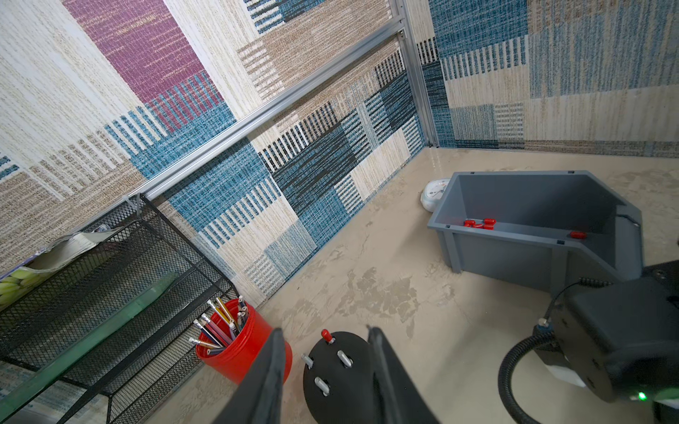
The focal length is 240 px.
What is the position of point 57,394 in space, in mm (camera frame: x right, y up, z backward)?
(-516, -338, -452)

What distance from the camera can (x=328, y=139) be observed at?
682mm

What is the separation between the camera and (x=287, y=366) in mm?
73

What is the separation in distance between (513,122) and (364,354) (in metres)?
0.693

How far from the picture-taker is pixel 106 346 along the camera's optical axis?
48.3 centimetres

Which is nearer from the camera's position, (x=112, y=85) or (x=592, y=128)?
(x=112, y=85)

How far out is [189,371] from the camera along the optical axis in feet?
1.867

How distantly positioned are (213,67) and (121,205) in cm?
30.3

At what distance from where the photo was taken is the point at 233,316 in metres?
0.466

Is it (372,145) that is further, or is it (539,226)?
(372,145)

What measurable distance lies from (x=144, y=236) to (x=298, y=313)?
354 mm

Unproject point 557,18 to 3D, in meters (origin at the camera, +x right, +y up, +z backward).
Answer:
(0.456, 0.348, -0.471)

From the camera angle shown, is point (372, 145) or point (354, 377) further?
point (372, 145)

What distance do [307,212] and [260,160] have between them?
189 mm

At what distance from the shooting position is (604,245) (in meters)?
0.356

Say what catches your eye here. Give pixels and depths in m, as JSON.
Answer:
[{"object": "fitted sleeve", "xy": [325, 335], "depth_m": 0.335}]

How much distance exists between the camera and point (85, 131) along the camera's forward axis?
1.324ft

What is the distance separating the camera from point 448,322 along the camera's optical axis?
0.398 metres
